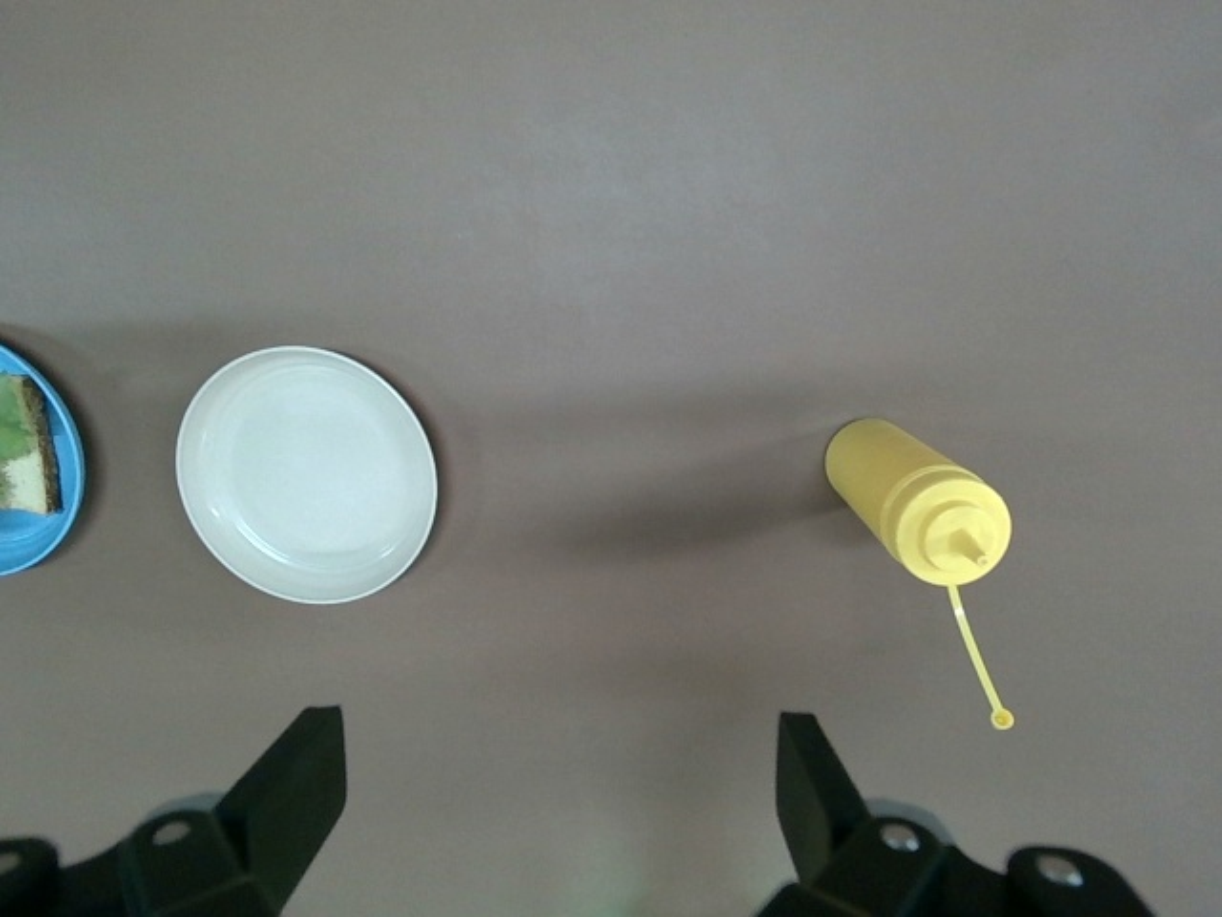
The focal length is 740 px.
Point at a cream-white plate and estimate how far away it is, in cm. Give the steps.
Pixel: (308, 469)
Edges: (210, 379), (404, 572)
Size in the image = √((404 - 210)² + (572 - 379)²) = 274 px
Actual size ≈ 20.1 cm
Depth = focal length · actual size / size in the image = 740 · 20.1 / 274 = 54.3 cm
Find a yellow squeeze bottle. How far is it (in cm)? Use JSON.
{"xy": [940, 520], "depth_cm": 38.5}
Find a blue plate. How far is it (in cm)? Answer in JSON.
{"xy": [31, 535], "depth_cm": 57.8}
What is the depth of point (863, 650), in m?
0.59
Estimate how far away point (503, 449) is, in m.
0.56
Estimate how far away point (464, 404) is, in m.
0.56
